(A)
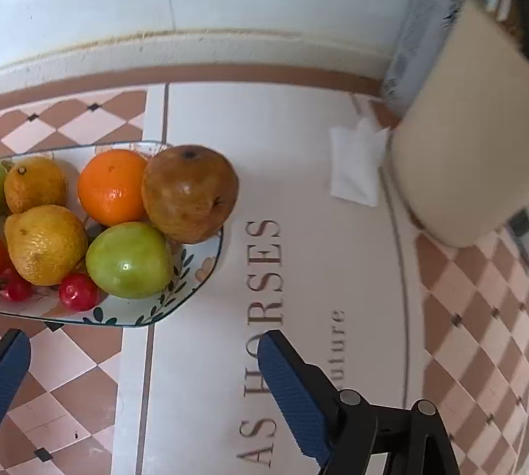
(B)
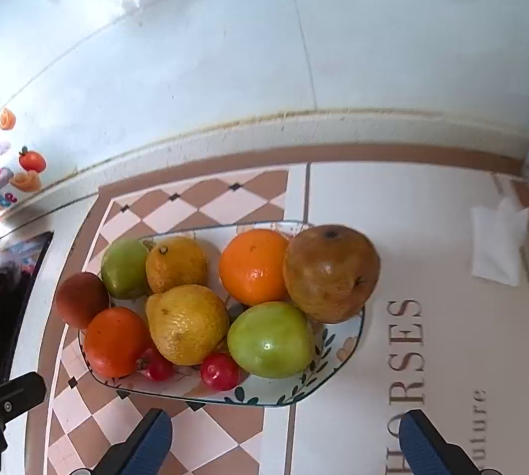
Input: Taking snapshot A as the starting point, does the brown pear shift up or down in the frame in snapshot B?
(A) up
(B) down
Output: (B)
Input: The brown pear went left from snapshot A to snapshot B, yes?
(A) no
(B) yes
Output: (A)
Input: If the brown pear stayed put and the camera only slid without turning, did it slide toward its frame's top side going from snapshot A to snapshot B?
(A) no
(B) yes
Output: (B)
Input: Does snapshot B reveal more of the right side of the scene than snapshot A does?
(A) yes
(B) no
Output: (B)
